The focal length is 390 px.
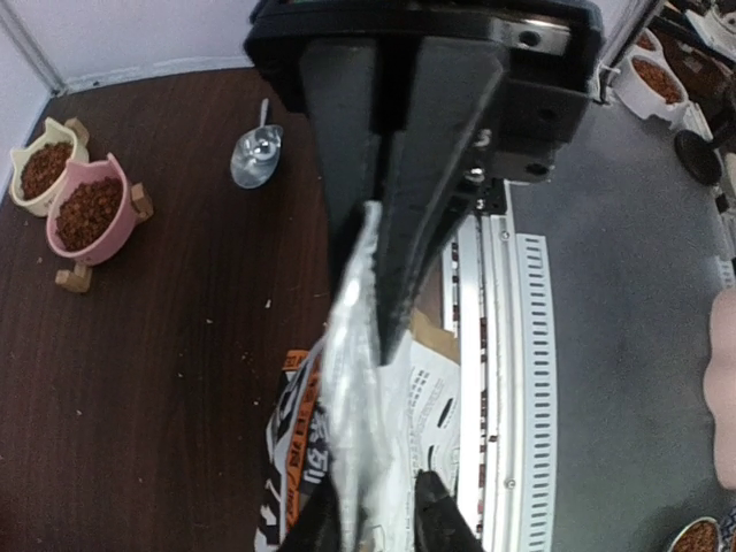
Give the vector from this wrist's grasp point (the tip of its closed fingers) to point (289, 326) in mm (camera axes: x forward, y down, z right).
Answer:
(298, -13, -93)

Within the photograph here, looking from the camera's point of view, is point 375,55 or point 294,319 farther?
point 294,319

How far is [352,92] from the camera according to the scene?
8.3cm

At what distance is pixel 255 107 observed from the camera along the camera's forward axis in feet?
1.563

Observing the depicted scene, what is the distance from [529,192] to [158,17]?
624mm

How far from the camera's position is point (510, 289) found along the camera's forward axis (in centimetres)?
41.3

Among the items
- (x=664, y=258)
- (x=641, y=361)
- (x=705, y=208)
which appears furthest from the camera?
(x=705, y=208)

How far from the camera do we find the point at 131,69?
0.532m

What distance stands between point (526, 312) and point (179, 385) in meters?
0.383

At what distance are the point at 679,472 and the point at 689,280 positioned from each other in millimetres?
265

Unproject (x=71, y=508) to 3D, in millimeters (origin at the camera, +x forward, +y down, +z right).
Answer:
(307, 263, -364)

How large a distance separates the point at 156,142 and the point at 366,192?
51.4 centimetres

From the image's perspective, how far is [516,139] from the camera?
0.116 m

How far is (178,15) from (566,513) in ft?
2.813

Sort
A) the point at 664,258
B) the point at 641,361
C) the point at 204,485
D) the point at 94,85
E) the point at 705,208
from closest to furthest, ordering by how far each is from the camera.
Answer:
the point at 204,485, the point at 641,361, the point at 664,258, the point at 705,208, the point at 94,85

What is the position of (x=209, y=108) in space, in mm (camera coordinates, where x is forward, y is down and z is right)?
(474, -254, -239)

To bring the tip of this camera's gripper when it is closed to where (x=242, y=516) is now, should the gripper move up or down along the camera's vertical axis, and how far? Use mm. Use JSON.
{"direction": "down", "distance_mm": 179}

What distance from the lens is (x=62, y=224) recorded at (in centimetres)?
36.4

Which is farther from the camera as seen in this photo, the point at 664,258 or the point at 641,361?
the point at 664,258

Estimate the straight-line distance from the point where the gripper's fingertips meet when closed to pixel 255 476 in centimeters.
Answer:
31.0

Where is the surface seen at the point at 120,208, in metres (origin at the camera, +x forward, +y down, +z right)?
(0.363, -0.088, -0.290)

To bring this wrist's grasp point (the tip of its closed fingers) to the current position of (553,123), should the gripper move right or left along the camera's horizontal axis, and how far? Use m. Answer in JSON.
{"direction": "right", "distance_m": 0.054}

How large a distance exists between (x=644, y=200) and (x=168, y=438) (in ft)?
2.243

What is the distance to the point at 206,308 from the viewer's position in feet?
1.283

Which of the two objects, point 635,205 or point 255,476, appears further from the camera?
point 635,205

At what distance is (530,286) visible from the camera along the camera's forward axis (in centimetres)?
41.4

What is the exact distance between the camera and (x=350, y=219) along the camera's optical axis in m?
0.086
